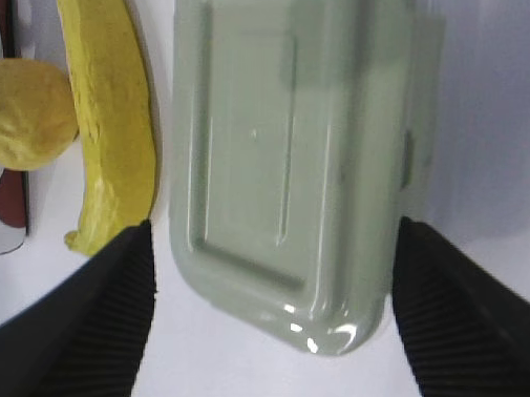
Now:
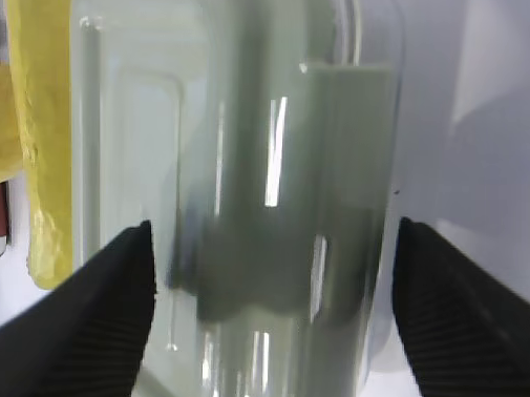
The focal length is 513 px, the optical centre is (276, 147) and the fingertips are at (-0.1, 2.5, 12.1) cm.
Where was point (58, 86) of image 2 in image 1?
[114, 72]
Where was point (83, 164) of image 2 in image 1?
[196, 109]
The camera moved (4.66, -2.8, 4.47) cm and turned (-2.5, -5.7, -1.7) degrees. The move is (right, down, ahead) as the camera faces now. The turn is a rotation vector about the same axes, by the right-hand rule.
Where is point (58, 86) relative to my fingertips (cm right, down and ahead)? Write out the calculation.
Match in image 1: (114, 72)
Lens distortion: small
Without the rotation = (114, 72) rotated by (2.5, 5.7, 1.7) degrees = (170, 47)
Shift in x = 170 - 58 = 112 px
Pixels from centre = 170 - 276 = -106 px
Depth = (focal length * move right - pixels from centre * move ahead) / shift = (513 * 4.66 - (-106) * 4.47) / 112 = (2390.58 - (-473.82)) / 112 = 2864.4 / 112 = 25.6 cm
Right of the camera = (x - centre x) * depth / focal length = (58 - 276) * 25.6 / 513 = -10.9 cm
Down from the camera = (y - centre y) * depth / focal length = (86 - 147) * 25.6 / 513 = -3.0 cm
Offset = (right, down, depth) - fingertips = (-10.9, -3.0, 25.6) - (-0.1, 2.5, 12.1) = (-10.8, -5.5, 13.5) cm
Is that point where the fingertips would close? no
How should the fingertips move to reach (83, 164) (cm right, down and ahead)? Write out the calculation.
Match in image 1: (196, 109)
Lens distortion: small
Without the rotation = (196, 109) rotated by (2.5, 5.7, 1.7) degrees = (249, 85)
Shift in x = 249 - 83 = 166 px
Pixels from centre = 249 - 276 = -27 px
Depth = (focal length * move right - pixels from centre * move ahead) / shift = (513 * 4.66 - (-27) * 4.47) / 166 = (2390.58 - (-120.69)) / 166 = 2511.27 / 166 = 15.1 cm
Right of the camera = (x - centre x) * depth / focal length = (83 - 276) * 15.1 / 513 = -5.7 cm
Down from the camera = (y - centre y) * depth / focal length = (164 - 147) * 15.1 / 513 = 0.5 cm
Offset = (right, down, depth) - fingertips = (-5.7, 0.5, 15.1) - (-0.1, 2.5, 12.1) = (-5.6, -2.0, 3.0) cm
Is that point where the fingertips would close? no
